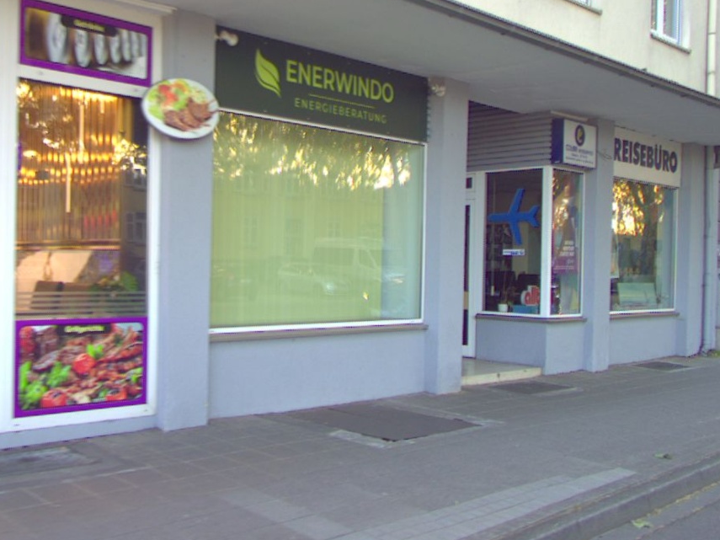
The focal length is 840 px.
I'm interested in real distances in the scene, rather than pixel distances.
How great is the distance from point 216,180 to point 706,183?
9.23 metres

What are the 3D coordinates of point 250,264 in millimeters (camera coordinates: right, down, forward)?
(-1032, -50, 7893)

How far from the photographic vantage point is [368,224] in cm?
919

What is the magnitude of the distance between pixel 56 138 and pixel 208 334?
8.11 feet

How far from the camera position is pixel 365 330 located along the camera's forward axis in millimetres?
8296

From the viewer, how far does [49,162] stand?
7523mm

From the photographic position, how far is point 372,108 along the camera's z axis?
8240 millimetres

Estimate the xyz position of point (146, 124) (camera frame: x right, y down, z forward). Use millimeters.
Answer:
(-1627, -1086, 6254)

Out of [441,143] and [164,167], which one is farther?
[441,143]

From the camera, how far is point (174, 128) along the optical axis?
20.1ft

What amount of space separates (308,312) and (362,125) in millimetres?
1848

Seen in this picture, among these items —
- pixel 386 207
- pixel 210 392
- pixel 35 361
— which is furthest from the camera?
pixel 386 207

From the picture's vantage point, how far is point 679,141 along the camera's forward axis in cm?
1361

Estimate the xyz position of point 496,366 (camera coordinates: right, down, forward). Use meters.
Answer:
(1.52, 1.08, 10.33)

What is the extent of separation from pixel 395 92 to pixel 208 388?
360cm

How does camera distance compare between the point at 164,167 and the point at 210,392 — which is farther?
the point at 210,392

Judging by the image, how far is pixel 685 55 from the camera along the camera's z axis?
44.3ft

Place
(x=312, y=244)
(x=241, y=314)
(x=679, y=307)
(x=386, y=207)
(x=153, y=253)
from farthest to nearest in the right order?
(x=679, y=307), (x=386, y=207), (x=312, y=244), (x=241, y=314), (x=153, y=253)

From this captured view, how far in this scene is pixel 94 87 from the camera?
583cm

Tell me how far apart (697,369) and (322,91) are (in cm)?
691

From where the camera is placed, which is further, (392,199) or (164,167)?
(392,199)

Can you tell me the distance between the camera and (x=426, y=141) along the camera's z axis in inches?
358

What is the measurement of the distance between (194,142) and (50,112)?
6.46ft
